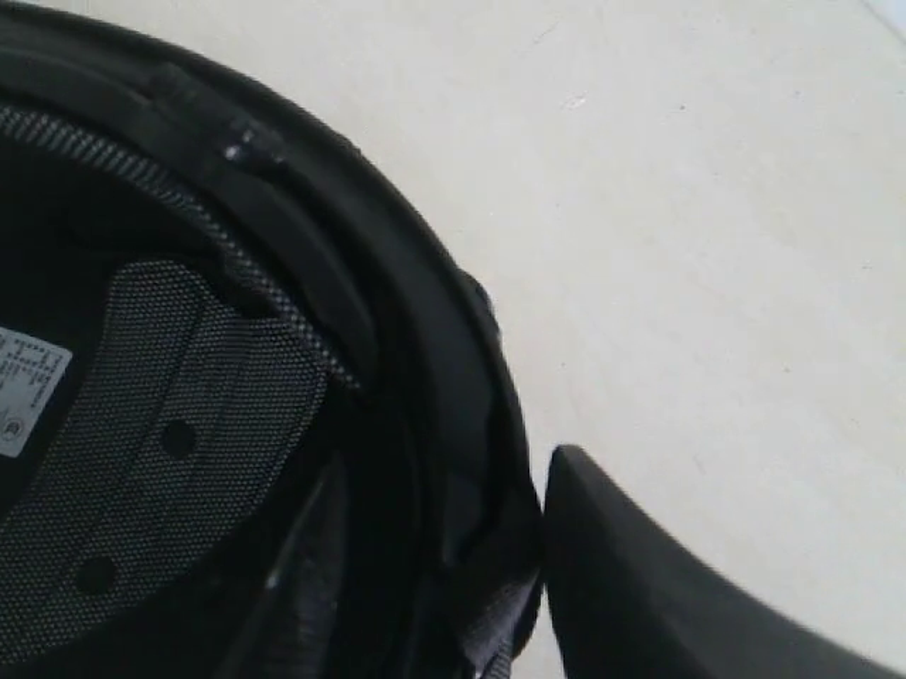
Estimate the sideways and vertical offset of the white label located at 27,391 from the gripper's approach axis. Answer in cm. 13.4 centimetres left and 3.2 centimetres down
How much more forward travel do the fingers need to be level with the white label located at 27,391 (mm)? 103 millimetres
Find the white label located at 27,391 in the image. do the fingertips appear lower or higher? lower
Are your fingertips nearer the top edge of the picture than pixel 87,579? yes
